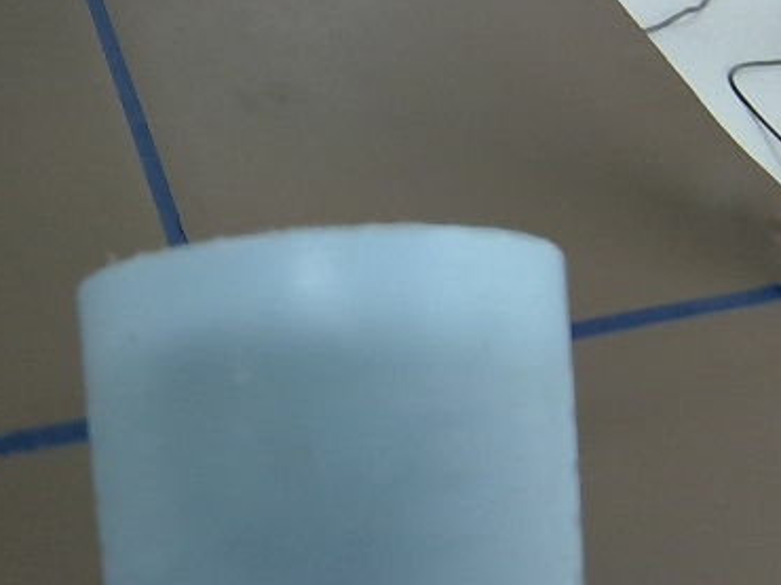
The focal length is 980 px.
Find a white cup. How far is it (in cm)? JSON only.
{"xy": [334, 417], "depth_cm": 9.8}
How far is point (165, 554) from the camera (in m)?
0.106
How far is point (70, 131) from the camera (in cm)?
49.0
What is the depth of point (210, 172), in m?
0.497
